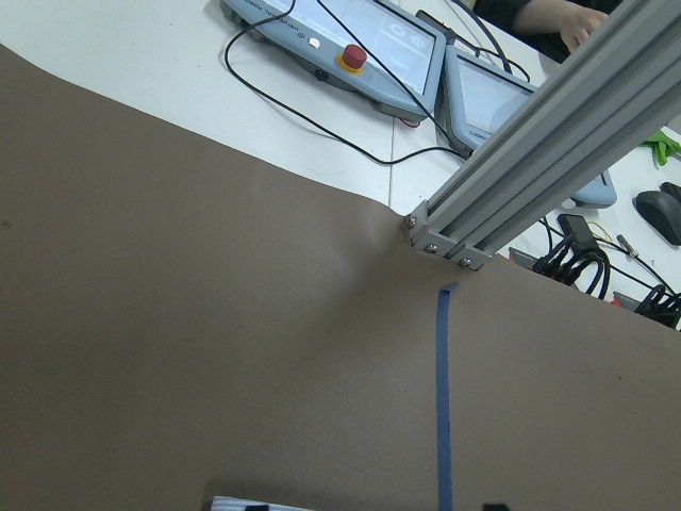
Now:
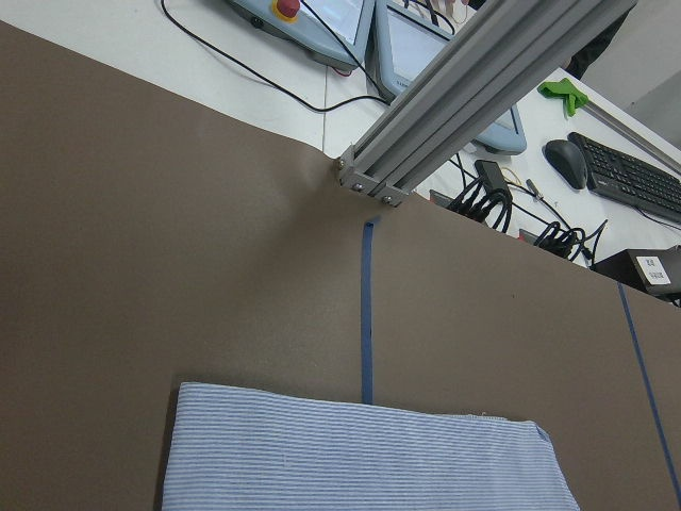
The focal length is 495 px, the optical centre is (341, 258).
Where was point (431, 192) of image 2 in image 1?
[510, 250]
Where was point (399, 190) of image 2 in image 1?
[481, 251]
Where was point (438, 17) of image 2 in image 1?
[511, 65]
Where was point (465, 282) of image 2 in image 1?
[561, 362]
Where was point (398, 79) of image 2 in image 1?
[471, 129]
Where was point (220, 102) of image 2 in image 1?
[281, 156]
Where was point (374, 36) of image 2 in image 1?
[444, 86]
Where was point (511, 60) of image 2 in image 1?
[628, 97]
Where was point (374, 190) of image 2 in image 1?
[450, 251]
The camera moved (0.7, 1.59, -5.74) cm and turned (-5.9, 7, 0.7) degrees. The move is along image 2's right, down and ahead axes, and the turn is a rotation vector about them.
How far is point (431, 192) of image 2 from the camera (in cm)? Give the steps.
Match in image 1: (510, 250)
Lens distortion: small
With the camera's turn undone = (510, 250) rotated by (5.9, -7, -0.7) degrees = (445, 198)
Parallax in x = 445 - 431 = 14 px
Pixels from centre = 445 - 341 = 104 px
Depth = (focal length * move right - pixels from centre * move ahead) / parallax = (495 * 0.7 - 104 * (-5.74)) / 14 = (346.5 - (-596.96)) / 14 = 943.46 / 14 = 67.4 cm
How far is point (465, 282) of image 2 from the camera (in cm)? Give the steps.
Match in image 1: (561, 362)
Lens distortion: small
With the camera's turn undone = (561, 362) rotated by (5.9, -7, -0.7) degrees = (490, 304)
Parallax in x = 490 - 465 = 25 px
Pixels from centre = 490 - 341 = 149 px
Depth = (focal length * move right - pixels from centre * move ahead) / parallax = (495 * 0.7 - 149 * (-5.74)) / 25 = (346.5 - (-855.26)) / 25 = 1201.76 / 25 = 48.1 cm
